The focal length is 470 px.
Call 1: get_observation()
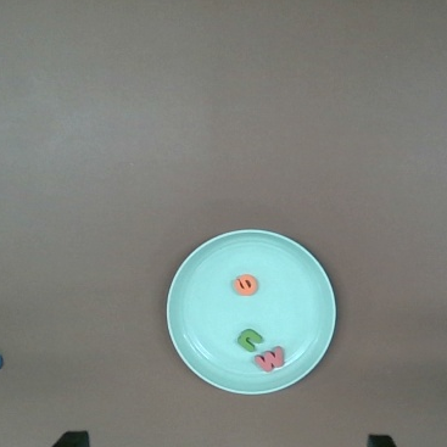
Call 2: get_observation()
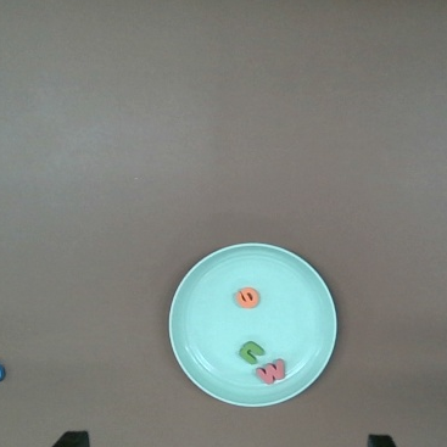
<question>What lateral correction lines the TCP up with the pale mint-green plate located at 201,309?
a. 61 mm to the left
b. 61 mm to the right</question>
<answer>a</answer>
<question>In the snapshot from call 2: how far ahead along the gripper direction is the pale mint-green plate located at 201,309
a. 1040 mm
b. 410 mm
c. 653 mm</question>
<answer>b</answer>
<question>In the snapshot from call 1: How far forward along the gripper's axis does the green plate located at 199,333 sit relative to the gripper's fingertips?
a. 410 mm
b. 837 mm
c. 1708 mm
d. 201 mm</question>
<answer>a</answer>
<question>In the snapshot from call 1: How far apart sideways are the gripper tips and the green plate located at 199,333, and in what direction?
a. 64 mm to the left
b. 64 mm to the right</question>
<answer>a</answer>
